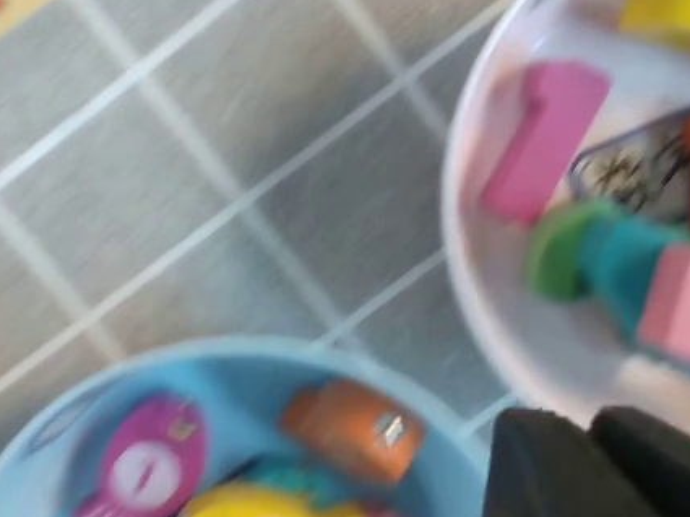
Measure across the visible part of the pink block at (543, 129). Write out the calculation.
Actual size ≈ 3.6 cm
Edges: (500, 216), (577, 62)
Size in pixels = √((577 - 500)² + (216 - 62)²) = 172 px
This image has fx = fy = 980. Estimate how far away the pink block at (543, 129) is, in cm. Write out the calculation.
Distance = focal length · actual size / size in pixels = 980 · 3.6 / 172 = 20.5 cm
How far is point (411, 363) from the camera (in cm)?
23.7
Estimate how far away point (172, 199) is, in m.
0.234
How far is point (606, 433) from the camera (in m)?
0.108
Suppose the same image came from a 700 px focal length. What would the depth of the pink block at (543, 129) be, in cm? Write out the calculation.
Distance = focal length · actual size / size in pixels = 700 · 3.6 / 172 = 14.7 cm
